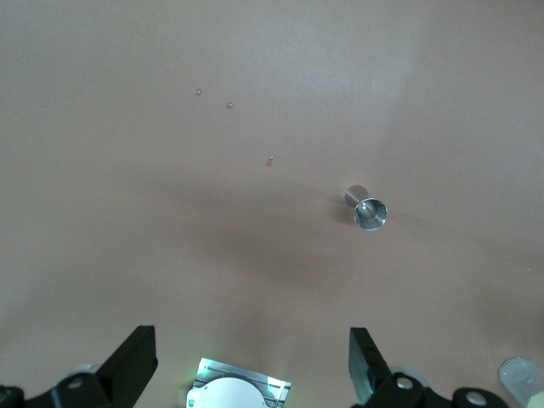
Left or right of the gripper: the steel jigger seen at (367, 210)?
right
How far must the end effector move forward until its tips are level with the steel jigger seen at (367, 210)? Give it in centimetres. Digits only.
33.7
